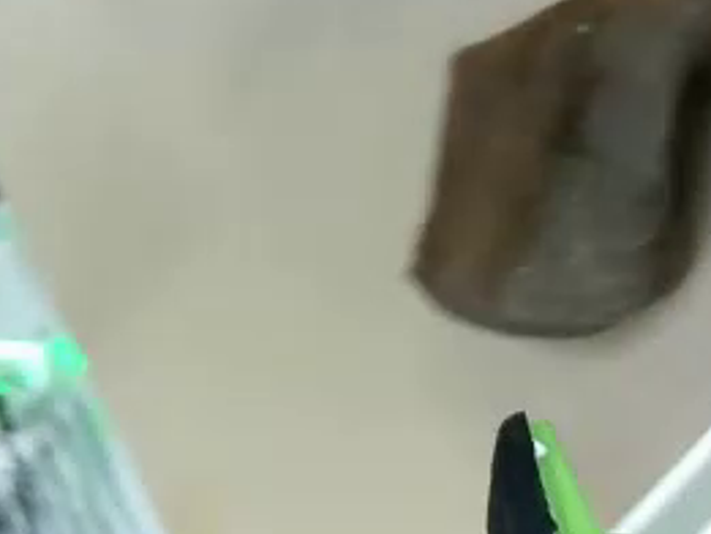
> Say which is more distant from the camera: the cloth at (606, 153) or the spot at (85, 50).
the spot at (85, 50)
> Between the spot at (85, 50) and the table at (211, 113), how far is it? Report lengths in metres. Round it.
0.14 m
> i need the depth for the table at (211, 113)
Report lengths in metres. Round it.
0.50 m
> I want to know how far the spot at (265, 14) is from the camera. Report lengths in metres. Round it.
0.49 m
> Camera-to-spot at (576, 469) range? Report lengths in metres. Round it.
0.34 m
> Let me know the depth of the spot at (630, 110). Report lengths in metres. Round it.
0.29 m
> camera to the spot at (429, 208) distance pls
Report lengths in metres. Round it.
0.37 m
